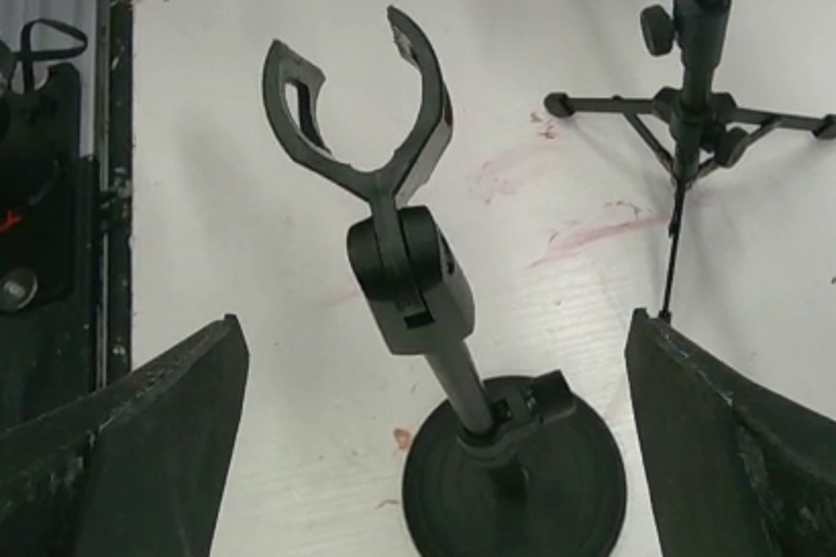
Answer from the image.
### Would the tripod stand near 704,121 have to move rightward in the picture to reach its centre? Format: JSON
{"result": "no"}

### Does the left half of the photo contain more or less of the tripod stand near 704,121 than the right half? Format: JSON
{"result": "less"}

